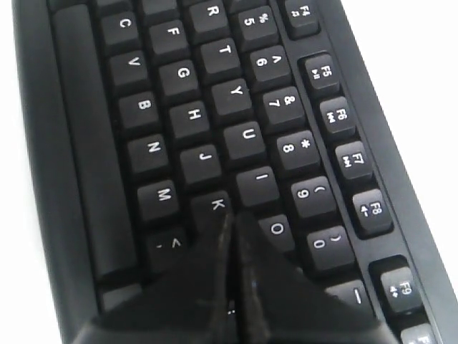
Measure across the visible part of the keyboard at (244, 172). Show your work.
True size: about 15.0 cm
Edge pixels: (33, 172), (405, 172)
Apparent size = 405 - 33 = 372 px
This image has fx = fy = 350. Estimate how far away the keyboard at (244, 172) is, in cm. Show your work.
Distance from the camera = focal length * true size / apparent size = 350 * 15.0 / 372 = 14.1 cm
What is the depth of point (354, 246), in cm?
13.2
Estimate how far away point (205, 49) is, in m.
0.150
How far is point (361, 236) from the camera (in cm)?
13.3
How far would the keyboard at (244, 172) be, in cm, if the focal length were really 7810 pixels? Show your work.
Distance from the camera = focal length * true size / apparent size = 7810 * 15.0 / 372 = 314.9 cm
